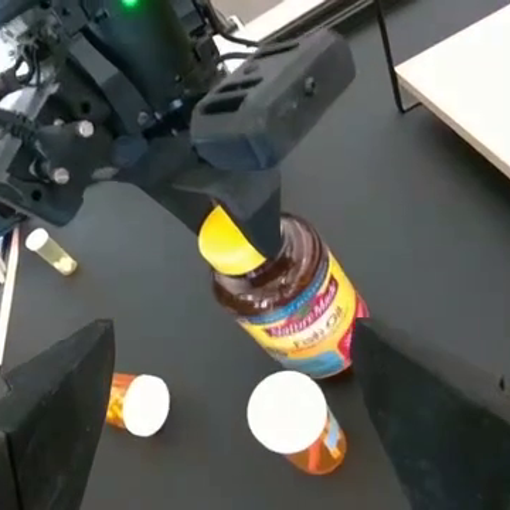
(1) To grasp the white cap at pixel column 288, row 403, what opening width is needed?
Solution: 4.4 centimetres.
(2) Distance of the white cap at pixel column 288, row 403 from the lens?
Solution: 25.9 centimetres.
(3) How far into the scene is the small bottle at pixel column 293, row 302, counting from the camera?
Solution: 24.6 centimetres.
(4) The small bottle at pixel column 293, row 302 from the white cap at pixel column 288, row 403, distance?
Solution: 6.0 centimetres.
